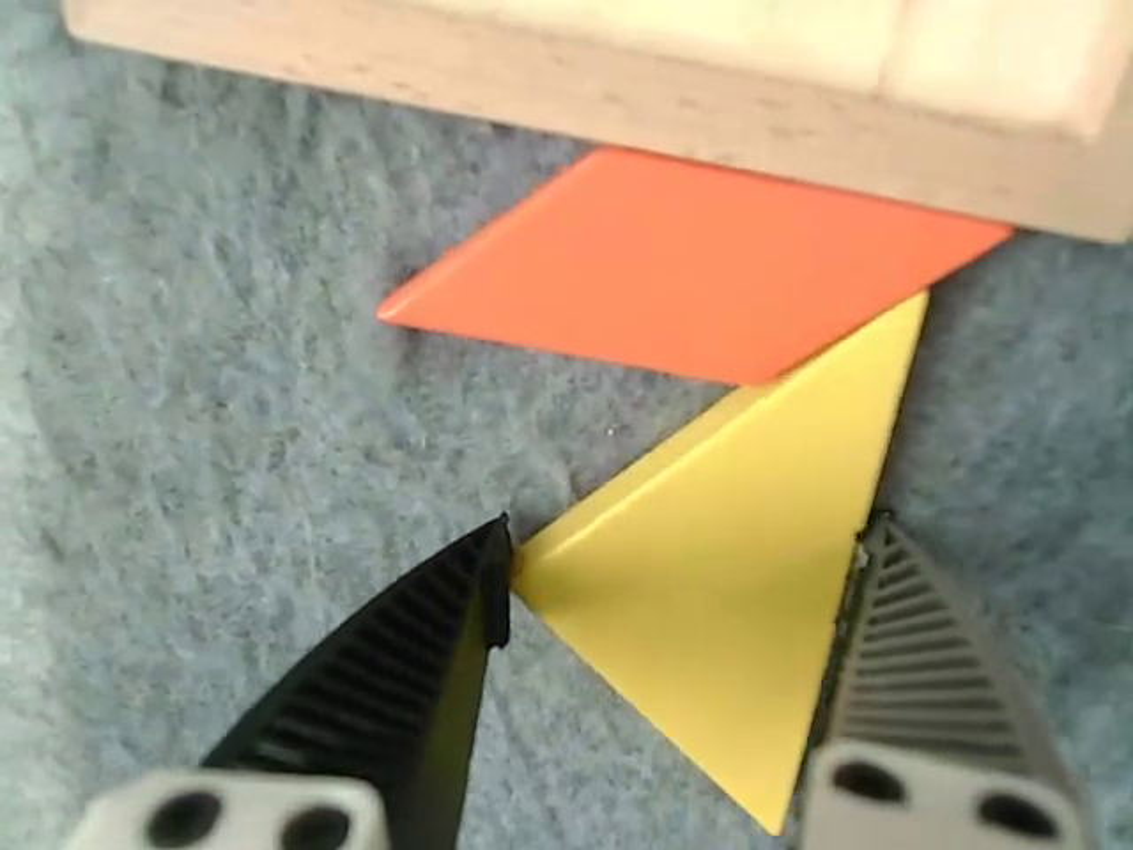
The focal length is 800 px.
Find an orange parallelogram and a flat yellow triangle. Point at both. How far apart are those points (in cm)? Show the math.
Orange parallelogram: pixel (673, 266), depth ≈ 9.3 cm
Flat yellow triangle: pixel (726, 587), depth ≈ 11.4 cm
Offset in the image plane ≈ 4.3 cm
Depth offset = 11.4 - 9.3 = 2.1 cm
Straight-line distance = sqrt(offset in the image plane^2 + depth offset^2) = sqrt(4.3^2 + 2.1^2) = 4.8 cm
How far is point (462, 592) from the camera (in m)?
0.108
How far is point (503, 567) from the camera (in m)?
0.112
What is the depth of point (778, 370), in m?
0.098
